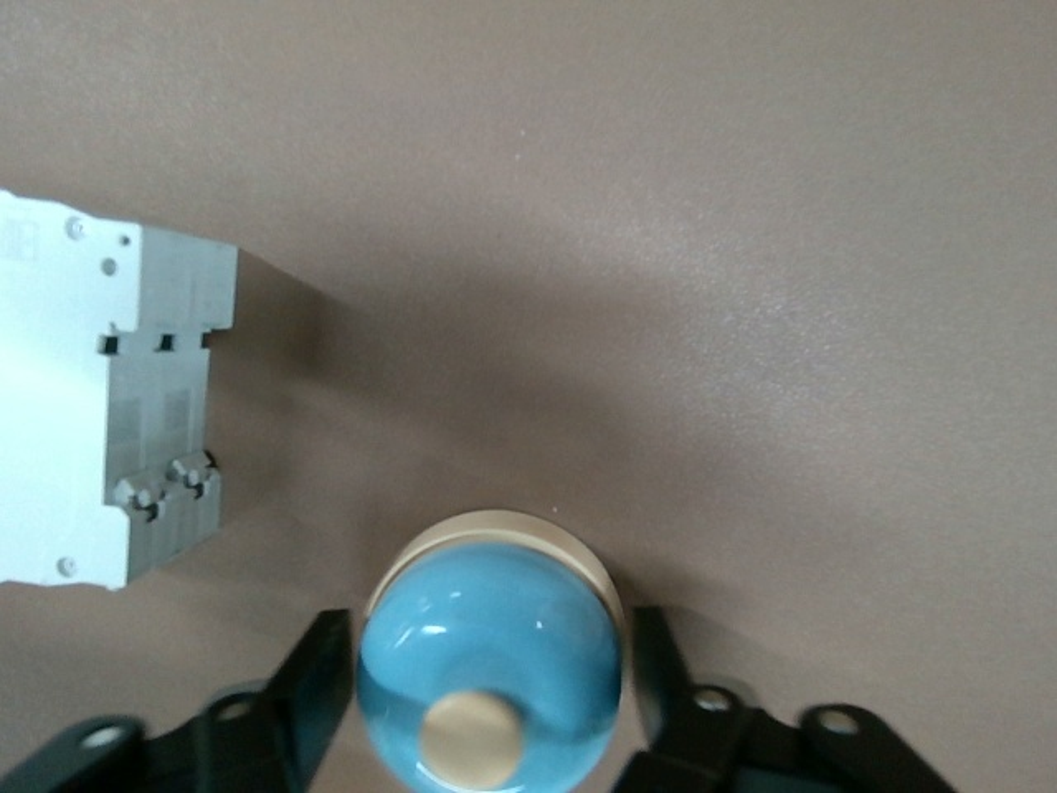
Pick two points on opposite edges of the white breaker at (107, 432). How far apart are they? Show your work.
Physical span ≈ 7.2 cm
Edges: (99, 585), (119, 222)
Span in the image = sqrt((119 - 99)^2 + (585 - 222)^2) = 364 px
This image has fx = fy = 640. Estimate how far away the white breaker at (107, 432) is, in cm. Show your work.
Depth = focal length * physical span / span in the image = 640 * 7.2 / 364 = 12.7 cm
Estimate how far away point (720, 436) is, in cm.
15.1
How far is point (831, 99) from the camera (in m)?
0.140
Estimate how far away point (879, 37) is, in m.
0.138
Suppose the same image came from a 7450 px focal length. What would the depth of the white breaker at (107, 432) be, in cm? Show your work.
Depth = focal length * physical span / span in the image = 7450 * 7.2 / 364 = 147.4 cm
